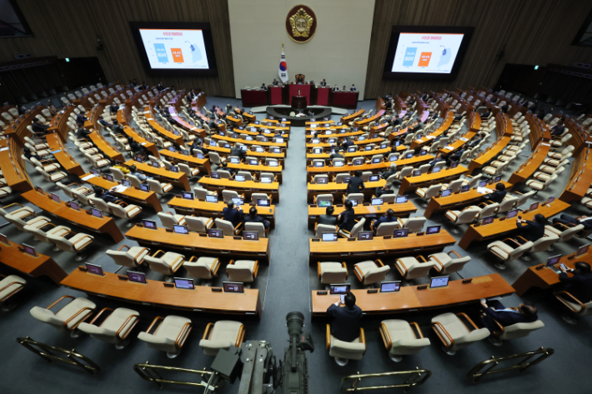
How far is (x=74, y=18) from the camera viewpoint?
1731 cm

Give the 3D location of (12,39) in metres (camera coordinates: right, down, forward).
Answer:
(-17.63, -9.78, 15.29)

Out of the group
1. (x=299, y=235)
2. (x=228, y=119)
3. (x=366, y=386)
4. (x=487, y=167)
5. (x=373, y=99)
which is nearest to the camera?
(x=366, y=386)

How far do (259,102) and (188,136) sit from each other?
7721 mm

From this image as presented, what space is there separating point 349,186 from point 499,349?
4515 millimetres

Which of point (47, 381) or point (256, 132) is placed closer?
point (47, 381)

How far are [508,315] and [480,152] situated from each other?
335 inches

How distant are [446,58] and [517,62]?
4620 mm

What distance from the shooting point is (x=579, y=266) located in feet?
13.5

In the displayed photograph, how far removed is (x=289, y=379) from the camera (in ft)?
6.88

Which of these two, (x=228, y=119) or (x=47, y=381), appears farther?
(x=228, y=119)

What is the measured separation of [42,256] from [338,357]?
583cm

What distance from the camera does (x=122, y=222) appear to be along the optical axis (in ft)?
22.5

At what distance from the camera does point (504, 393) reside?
11.8 ft

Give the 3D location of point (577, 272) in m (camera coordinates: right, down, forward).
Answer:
(4.94, 1.33, 4.32)

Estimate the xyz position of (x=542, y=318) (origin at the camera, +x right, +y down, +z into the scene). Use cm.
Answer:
(451, 223, 451)

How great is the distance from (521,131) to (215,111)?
52.0 feet

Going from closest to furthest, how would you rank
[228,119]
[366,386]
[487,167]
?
1. [366,386]
2. [487,167]
3. [228,119]

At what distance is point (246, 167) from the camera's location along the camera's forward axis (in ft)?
28.7

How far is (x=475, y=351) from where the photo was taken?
408 cm

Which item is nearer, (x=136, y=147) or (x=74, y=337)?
(x=74, y=337)

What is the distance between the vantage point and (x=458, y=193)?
23.1 ft

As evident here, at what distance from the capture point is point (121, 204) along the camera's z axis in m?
6.79
